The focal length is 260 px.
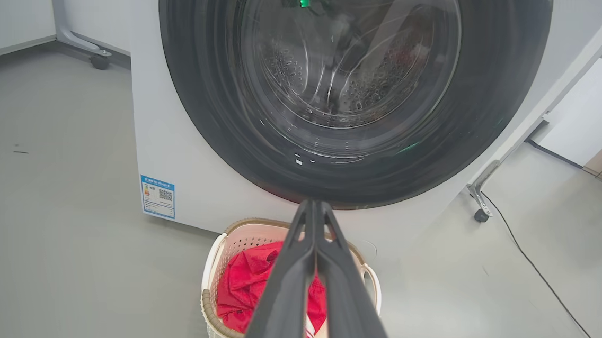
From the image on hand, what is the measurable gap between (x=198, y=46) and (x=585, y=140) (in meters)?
3.672

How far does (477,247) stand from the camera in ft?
2.944

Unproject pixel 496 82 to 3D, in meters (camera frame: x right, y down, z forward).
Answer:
(0.238, -0.105, 0.300)

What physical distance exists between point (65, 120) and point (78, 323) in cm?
56.1

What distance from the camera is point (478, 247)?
0.900 metres

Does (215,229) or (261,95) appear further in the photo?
(215,229)

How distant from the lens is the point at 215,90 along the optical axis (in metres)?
0.357

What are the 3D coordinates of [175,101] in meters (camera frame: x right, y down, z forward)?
(-0.186, -0.101, 0.390)

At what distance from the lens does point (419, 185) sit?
389 mm

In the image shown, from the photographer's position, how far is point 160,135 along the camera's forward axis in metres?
0.431

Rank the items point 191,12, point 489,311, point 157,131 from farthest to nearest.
1. point 489,311
2. point 157,131
3. point 191,12

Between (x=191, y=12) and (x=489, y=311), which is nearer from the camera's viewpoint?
(x=191, y=12)

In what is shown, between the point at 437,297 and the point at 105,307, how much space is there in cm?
72.3

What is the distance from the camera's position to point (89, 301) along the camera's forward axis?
416 millimetres

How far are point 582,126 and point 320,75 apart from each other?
11.080 ft

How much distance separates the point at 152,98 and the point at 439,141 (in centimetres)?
42.4

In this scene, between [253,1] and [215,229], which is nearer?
[253,1]

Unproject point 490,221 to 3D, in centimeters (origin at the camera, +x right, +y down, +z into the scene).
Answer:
(81.5, 22.8, 107.6)

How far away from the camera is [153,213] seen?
54.4cm

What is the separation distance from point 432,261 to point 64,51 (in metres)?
1.466

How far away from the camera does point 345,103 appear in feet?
1.351

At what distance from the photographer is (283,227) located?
19.06 inches

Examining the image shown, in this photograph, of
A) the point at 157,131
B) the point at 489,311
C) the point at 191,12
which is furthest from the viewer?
the point at 489,311
